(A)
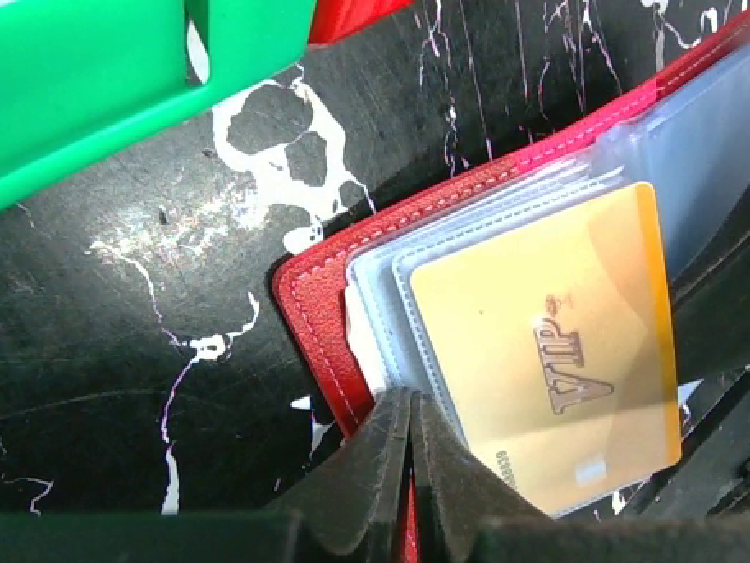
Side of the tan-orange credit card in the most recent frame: right.
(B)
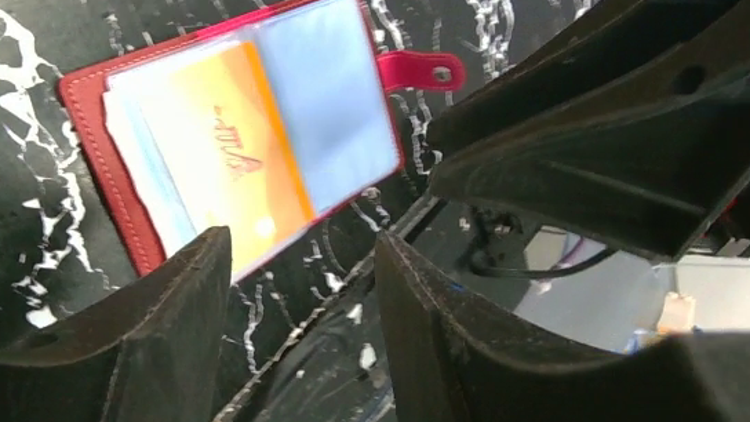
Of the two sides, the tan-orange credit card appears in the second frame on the left.
